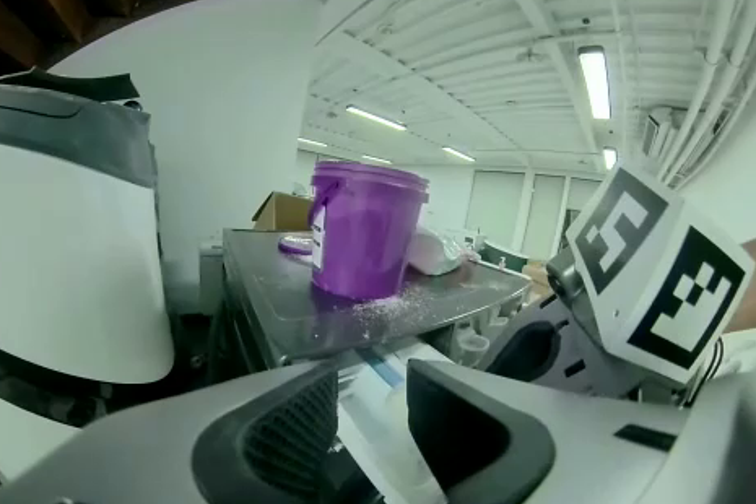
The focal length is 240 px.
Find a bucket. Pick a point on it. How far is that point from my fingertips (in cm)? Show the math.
Where the fingertips would meet: pixel (389, 352), depth ≈ 11.0 cm
Bucket: pixel (363, 213), depth ≈ 28.4 cm
Forward = object depth − fingertip depth = 28.4 − 11.0 = 17.4 cm
Right of the fingertips ≈ -1.9 cm
Down from the fingertips ≈ -8.3 cm
Distance = √(forward² + right² + down²) = √(17.4² + (-1.9)² + (-8.3)²) = 19.4 cm
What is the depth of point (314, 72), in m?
2.955
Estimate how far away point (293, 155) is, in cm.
171.8
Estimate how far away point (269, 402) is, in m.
0.070
